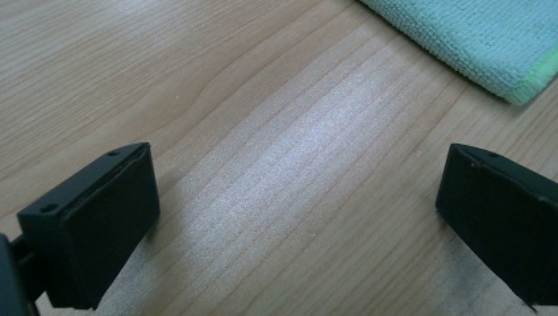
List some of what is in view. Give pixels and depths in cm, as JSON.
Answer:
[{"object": "cloth", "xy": [475, 40], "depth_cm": 11.7}]

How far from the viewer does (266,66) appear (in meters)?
0.12

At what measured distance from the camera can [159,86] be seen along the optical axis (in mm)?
115

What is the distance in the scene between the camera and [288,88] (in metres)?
0.12

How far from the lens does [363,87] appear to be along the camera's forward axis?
0.12 meters

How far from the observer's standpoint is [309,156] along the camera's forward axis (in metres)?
0.10

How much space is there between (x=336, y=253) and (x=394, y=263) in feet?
0.06

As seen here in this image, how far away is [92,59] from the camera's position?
12.0 centimetres

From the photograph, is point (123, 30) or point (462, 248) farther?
point (123, 30)

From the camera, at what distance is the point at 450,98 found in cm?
11.5

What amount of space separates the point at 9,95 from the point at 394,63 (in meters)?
0.16

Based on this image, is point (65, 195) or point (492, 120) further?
point (492, 120)

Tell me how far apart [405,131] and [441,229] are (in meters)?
0.04

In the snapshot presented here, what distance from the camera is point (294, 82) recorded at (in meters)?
0.12

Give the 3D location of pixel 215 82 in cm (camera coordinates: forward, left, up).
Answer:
(11.6, 2.6, 3.1)

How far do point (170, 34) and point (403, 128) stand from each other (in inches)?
4.17

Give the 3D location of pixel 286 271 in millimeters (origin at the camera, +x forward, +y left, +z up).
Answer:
(89, -2, -35)
